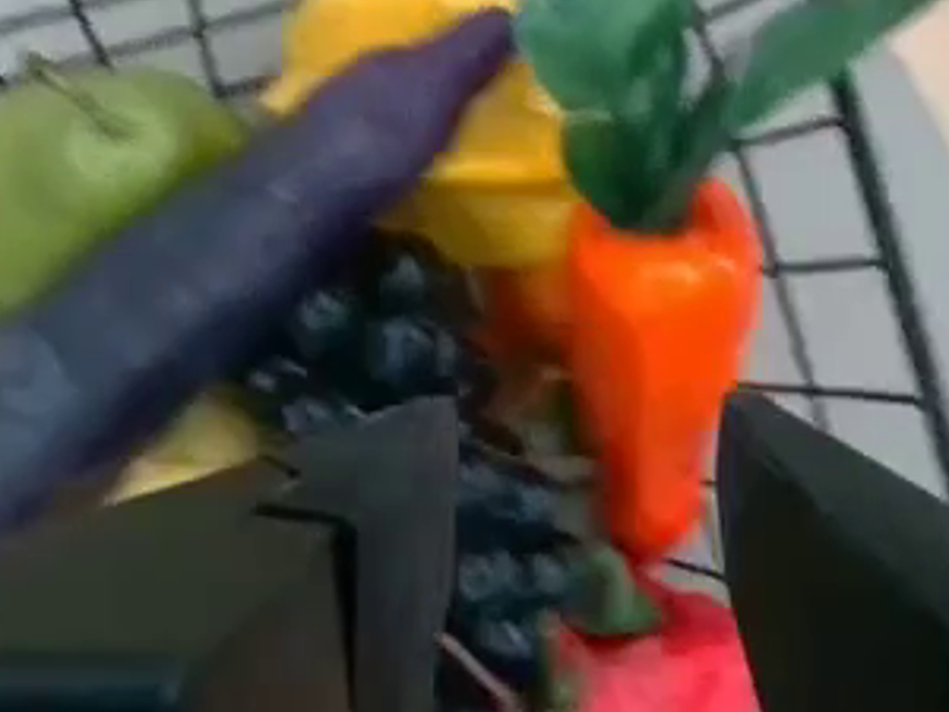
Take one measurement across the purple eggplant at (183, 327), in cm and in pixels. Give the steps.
Physical span ≈ 3.5 cm
Edge pixels: (117, 234), (220, 378)
Span in the image = √((220 - 117)² + (378 - 234)²) = 177 px
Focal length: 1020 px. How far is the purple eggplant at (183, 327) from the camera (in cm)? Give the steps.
Depth = focal length · physical span / span in the image = 1020 · 3.5 / 177 = 20.2 cm
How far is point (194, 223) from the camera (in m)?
0.201
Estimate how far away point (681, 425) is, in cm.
21.7
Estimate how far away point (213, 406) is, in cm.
21.6
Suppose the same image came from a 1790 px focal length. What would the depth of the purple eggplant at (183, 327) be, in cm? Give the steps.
Depth = focal length · physical span / span in the image = 1790 · 3.5 / 177 = 35.4 cm
